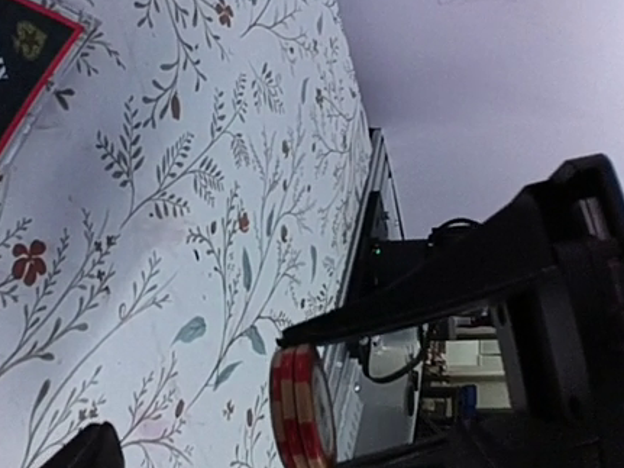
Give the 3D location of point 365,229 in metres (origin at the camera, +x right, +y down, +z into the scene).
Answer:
(0.056, -0.004, 0.516)

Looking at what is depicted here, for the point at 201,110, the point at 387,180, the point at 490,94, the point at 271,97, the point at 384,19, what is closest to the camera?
the point at 201,110

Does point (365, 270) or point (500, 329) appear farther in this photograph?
point (365, 270)

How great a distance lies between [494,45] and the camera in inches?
20.44

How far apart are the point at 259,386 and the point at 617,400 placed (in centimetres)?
20.7

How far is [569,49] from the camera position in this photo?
0.50 meters

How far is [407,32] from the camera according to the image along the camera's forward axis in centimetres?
52.5

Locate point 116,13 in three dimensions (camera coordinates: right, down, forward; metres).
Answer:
(-0.075, -0.084, 0.167)

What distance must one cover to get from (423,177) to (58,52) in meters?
0.59

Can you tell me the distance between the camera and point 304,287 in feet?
1.15

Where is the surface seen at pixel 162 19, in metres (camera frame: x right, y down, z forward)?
(-0.065, -0.094, 0.195)

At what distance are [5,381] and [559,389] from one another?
6.21 inches

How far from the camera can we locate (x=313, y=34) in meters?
0.40

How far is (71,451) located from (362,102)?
1.879ft

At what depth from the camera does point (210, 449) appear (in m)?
0.22

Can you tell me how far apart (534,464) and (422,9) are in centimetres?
50.6

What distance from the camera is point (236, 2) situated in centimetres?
26.4

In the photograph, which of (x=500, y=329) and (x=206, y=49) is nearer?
(x=500, y=329)

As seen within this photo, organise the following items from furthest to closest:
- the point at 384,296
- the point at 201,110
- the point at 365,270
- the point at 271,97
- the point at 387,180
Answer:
the point at 387,180
the point at 365,270
the point at 271,97
the point at 201,110
the point at 384,296

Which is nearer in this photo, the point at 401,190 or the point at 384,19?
the point at 384,19

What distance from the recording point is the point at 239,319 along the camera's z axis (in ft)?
0.84

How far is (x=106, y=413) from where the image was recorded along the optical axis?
15.6 cm
